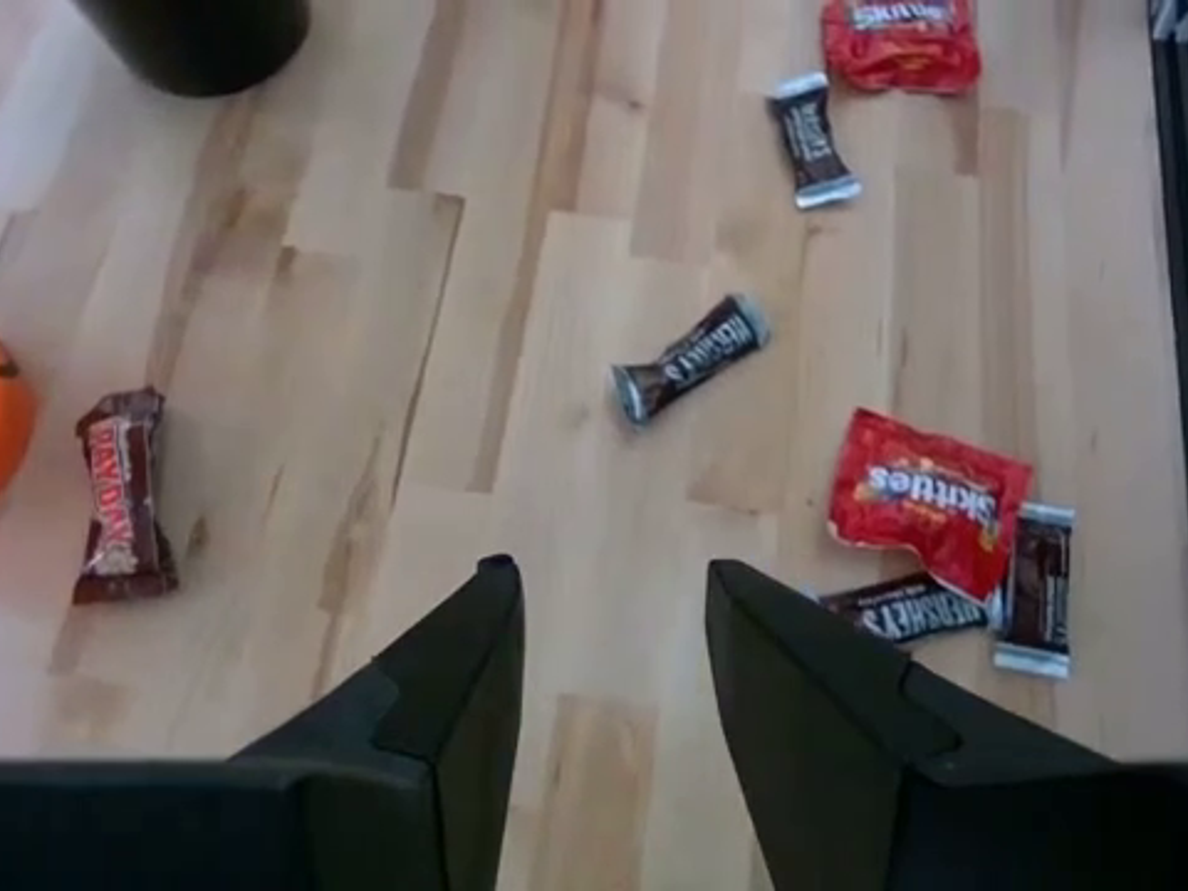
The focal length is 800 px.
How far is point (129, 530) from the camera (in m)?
0.339
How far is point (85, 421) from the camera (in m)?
0.361
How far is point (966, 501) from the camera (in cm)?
35.2
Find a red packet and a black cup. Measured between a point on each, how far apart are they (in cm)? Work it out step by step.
Red packet: at (929, 493), depth ~ 35.3 cm
Black cup: at (204, 48), depth ~ 40.3 cm
Gap across the image ~ 40.9 cm
Depth gap = 40.3 - 35.3 = 5.0 cm
Distance = sqrt(gap across the image**2 + depth gap**2) = sqrt(40.9**2 + 5.0**2) = 41.2 cm
